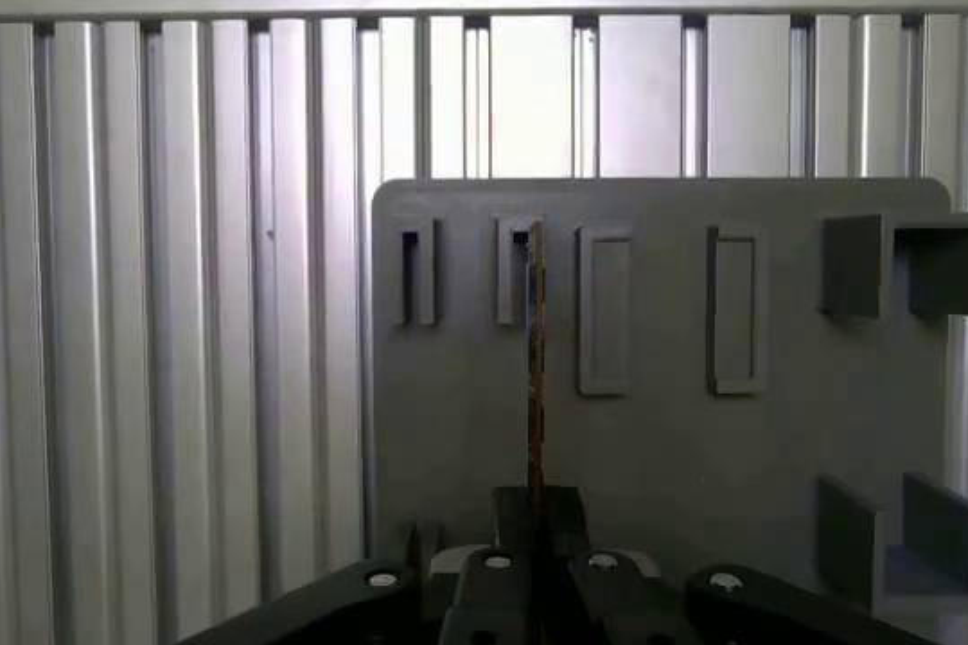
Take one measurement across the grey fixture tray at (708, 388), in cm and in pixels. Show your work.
Real size ≈ 20.7 cm
Edges: (374, 340), (944, 399)
Size in pixels = √((944 − 374)² + (399 − 340)²) = 573 px
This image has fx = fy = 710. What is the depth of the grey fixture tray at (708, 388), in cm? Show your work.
Depth = focal length × real size / size in pixels = 710 × 20.7 / 573 = 25.6 cm
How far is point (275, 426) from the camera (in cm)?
26.4
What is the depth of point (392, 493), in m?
0.257
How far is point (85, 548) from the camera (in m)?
0.266
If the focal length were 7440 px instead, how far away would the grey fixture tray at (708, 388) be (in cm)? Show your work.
Depth = focal length × real size / size in pixels = 7440 × 20.7 / 573 = 268.8 cm
